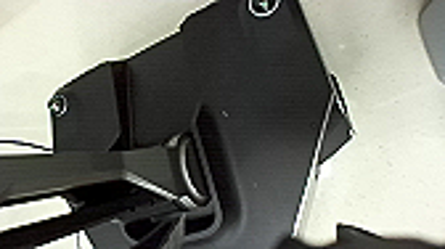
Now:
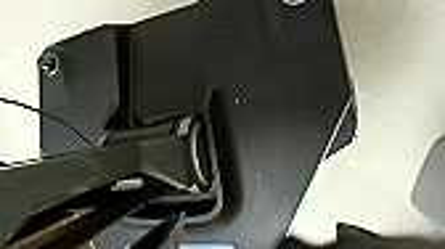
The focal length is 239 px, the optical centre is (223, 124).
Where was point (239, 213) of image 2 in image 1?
[240, 225]
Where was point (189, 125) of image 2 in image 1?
[178, 139]
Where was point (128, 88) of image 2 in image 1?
[128, 117]
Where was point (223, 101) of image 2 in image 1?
[211, 116]
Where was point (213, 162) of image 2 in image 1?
[207, 177]
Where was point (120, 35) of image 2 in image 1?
[117, 70]
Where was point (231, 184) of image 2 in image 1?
[228, 196]
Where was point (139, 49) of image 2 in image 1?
[135, 80]
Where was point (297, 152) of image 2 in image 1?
[289, 156]
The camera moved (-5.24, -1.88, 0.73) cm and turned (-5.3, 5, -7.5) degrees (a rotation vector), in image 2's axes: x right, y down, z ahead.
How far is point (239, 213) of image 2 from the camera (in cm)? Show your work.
Same point in image 1: (240, 225)
Lens distortion: small
Without the rotation = (240, 225) rotated by (5.3, -5, 7.5) degrees = (207, 200)
Parallax in x = 207 − 239 = -32 px
Pixels from centre = 207 − 223 = -16 px
Depth = (focal length × move right − pixels from centre × move ahead) / parallax = (239 × (-5.24) − (-16) × 0.73) / (-32) = (-1252.36 − (-11.68)) / (-32) = -1240.68 / (-32) = 38.8 cm
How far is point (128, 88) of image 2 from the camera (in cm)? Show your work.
Same point in image 1: (128, 117)
Lens distortion: small
Without the rotation = (128, 117) rotated by (5.3, -5, 7.5) degrees = (105, 80)
Parallax in x = 105 − 128 = -23 px
Pixels from centre = 105 − 223 = -118 px
Depth = (focal length × move right − pixels from centre × move ahead) / parallax = (239 × (-5.24) − (-118) × 0.73) / (-23) = (-1252.36 − (-86.14)) / (-23) = -1166.22 / (-23) = 50.7 cm
